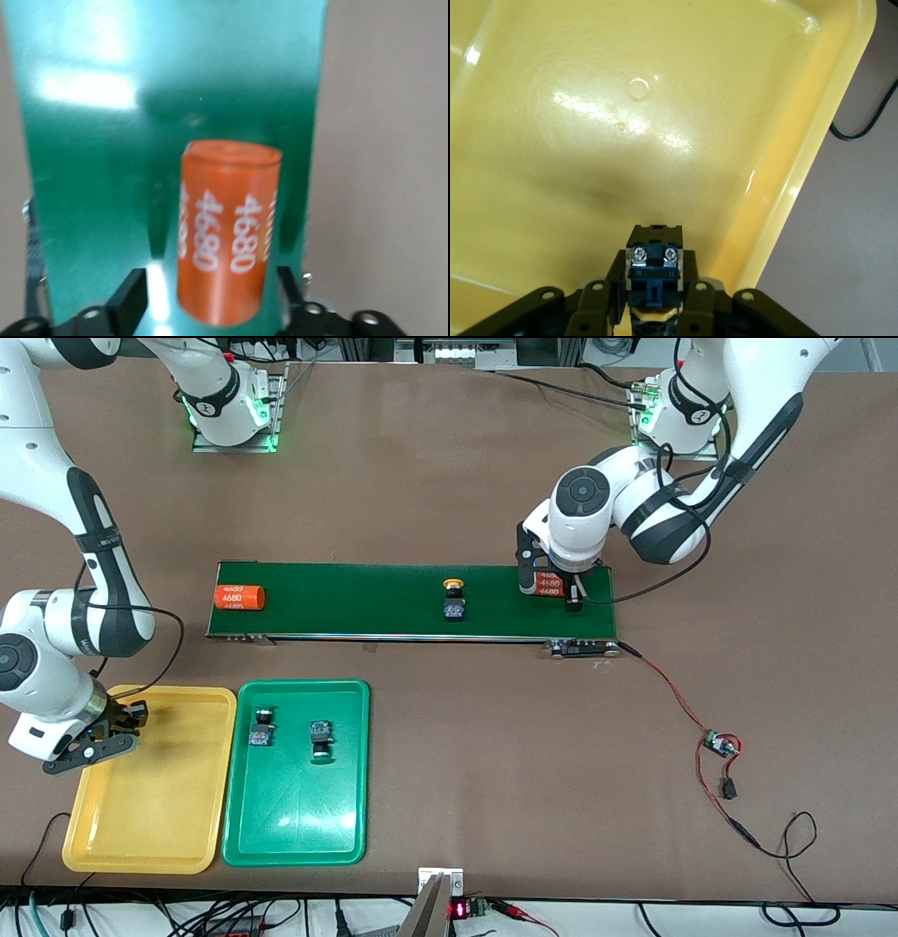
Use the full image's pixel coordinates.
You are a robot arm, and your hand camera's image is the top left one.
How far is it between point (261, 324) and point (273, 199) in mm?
100

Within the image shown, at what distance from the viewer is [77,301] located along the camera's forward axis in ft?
0.567

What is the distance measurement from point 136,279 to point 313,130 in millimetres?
118

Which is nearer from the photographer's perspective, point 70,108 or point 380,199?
point 70,108

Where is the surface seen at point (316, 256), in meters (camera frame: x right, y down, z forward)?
(0.080, 0.076, 0.244)

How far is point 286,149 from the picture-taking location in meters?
0.151

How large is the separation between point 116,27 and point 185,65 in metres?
0.036

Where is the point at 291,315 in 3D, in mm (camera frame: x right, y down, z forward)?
(27, 59, 112)

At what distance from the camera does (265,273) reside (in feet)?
0.449

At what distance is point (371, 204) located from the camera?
0.236m

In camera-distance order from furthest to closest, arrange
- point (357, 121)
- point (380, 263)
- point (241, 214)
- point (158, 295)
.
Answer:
point (380, 263), point (357, 121), point (158, 295), point (241, 214)

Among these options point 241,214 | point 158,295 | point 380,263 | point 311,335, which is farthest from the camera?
point 380,263

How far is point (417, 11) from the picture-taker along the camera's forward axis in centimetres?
20.1

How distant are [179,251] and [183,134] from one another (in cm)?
5.8

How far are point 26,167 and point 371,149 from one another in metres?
0.272

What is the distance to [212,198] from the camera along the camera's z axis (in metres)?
0.117

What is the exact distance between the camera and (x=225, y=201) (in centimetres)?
11.6

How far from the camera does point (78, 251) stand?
0.541ft

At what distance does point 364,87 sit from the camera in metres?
0.213

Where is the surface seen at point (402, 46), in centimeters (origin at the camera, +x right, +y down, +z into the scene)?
(13.3, -9.0, 20.8)

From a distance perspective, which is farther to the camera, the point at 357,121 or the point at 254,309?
the point at 357,121

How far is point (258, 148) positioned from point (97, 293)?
0.131m

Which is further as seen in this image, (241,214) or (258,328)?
(258,328)
